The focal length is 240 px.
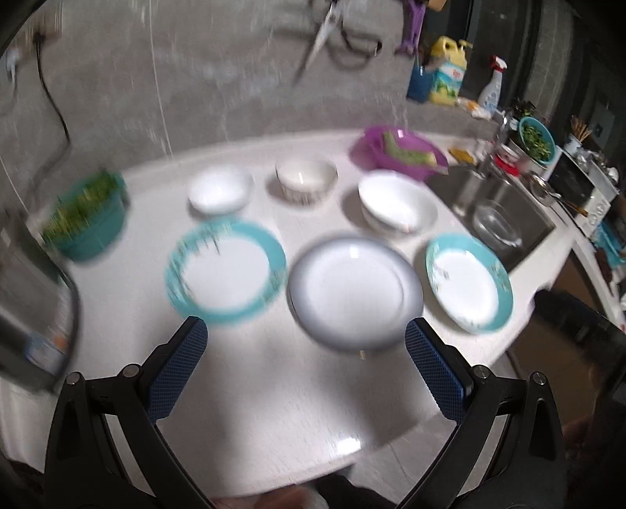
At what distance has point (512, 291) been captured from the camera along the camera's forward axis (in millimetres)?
352

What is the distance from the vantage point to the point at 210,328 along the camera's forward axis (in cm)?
27.9

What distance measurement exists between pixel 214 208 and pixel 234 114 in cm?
19.9

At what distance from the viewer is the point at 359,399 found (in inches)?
9.46

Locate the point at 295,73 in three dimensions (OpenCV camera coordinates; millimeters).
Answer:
(-25, -362, 380)

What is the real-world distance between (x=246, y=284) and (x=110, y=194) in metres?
0.30

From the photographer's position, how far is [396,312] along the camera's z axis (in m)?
0.31

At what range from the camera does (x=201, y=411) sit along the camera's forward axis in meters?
0.21

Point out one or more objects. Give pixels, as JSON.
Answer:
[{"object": "steel cooker", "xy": [31, 305]}]

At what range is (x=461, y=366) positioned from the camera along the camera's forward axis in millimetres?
65

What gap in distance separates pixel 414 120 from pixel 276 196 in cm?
49.6

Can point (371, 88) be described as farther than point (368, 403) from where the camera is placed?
Yes

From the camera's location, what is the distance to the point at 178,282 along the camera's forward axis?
1.025ft

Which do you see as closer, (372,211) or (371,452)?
(371,452)

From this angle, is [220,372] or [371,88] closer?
[220,372]

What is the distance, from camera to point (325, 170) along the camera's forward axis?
456 mm

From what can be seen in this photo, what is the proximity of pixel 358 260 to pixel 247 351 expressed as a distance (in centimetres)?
21.1

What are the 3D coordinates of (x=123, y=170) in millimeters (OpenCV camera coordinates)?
(-387, -177, 370)
